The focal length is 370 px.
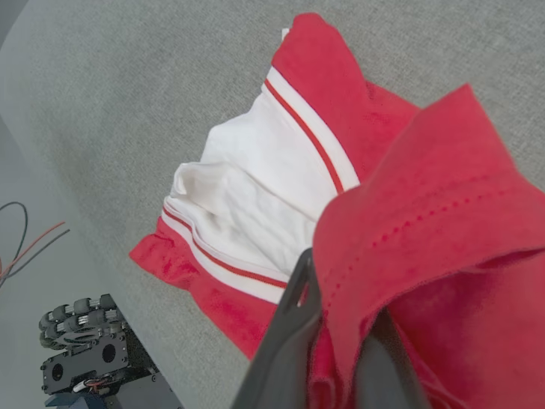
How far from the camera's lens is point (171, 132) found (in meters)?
0.284

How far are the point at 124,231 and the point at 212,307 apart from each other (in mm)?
116

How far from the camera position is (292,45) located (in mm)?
226

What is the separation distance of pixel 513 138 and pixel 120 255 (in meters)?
0.273

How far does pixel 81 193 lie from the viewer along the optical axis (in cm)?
33.7

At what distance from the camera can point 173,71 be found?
0.297 meters

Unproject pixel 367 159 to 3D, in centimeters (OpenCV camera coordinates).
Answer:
(4.8, -2.3, 18.6)

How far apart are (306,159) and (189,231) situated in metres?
0.085

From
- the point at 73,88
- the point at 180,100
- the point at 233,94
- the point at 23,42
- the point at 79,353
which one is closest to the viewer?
the point at 233,94

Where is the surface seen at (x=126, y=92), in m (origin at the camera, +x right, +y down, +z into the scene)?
(-0.121, -0.093, 0.325)

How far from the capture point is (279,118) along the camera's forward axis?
21.8cm

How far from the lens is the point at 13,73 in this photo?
45.4 centimetres

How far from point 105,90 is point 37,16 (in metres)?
0.195

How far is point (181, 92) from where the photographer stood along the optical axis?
11.30 inches

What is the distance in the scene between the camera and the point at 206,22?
290 mm

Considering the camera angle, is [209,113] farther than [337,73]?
Yes

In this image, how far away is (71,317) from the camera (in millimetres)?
537

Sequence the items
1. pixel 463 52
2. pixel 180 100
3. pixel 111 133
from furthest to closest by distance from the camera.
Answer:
pixel 111 133 > pixel 180 100 > pixel 463 52

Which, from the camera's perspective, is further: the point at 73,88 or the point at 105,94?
the point at 73,88

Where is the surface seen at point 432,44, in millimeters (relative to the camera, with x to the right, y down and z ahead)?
(87, -87, 195)

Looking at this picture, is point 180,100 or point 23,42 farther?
point 23,42

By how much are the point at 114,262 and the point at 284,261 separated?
0.546ft

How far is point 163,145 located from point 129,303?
12.0cm
